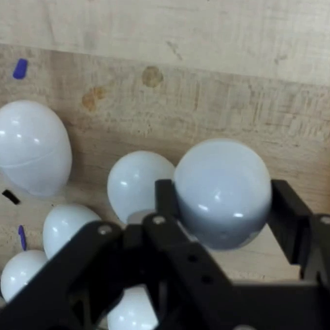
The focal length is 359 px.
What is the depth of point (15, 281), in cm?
25.3
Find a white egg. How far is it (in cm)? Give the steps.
Location: (225, 192)
Edges: (212, 139), (237, 248)
Apparent span = √((237 − 212)² + (248 − 139)²) = 112 px
True span ≈ 4.8 cm
Depth = focal length × true span / apparent span = 359 × 4.8 / 112 = 15.4 cm
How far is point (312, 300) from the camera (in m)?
0.091
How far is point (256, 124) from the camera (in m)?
0.212
